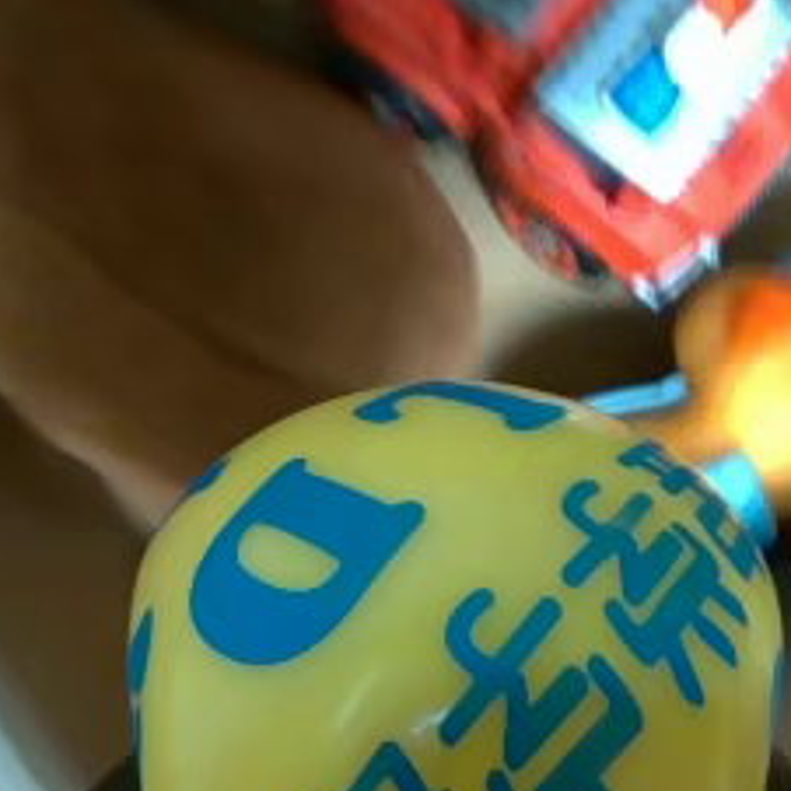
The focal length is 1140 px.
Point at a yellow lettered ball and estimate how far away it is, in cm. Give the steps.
Pixel: (463, 638)
Opposite edges: (134, 694), (771, 694)
Size in pixels = 771 − 134 = 637 px
Actual size ≈ 3.9 cm
Distance from the camera = focal length × actual size / size in pixels = 1140 × 3.9 / 637 = 7.0 cm
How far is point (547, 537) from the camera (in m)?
0.07
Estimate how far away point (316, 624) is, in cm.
6.5
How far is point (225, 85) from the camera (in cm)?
16.2
